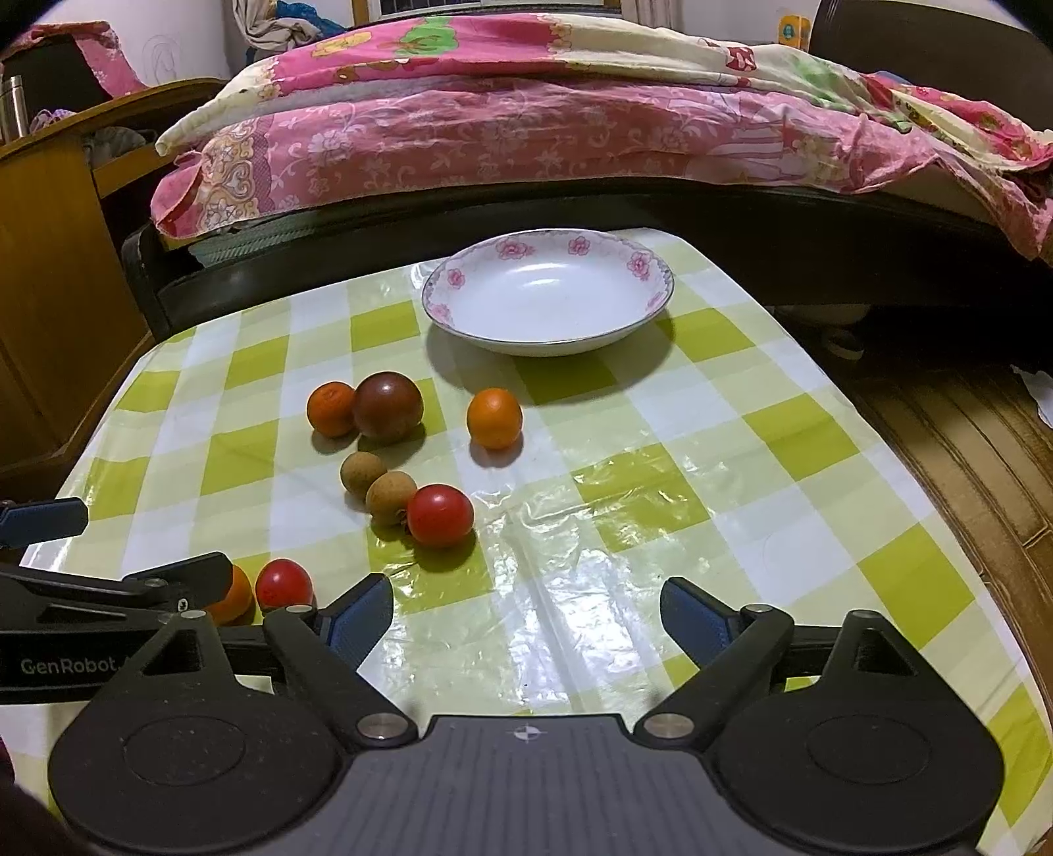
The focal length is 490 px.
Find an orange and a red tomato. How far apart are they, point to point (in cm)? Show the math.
Orange: at (495, 414), depth ≈ 25.7 cm
Red tomato: at (440, 515), depth ≈ 21.5 cm
Gap in the image plane ≈ 5.4 cm
Depth gap = 25.7 - 21.5 = 4.2 cm
Straight-line distance = sqrt(gap in the image plane^2 + depth gap^2) = sqrt(5.4^2 + 4.2^2) = 6.8 cm
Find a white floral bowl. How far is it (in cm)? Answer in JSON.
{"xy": [543, 292], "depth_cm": 37.0}
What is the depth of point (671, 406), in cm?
28.3
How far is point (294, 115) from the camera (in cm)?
34.1
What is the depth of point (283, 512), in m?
0.246
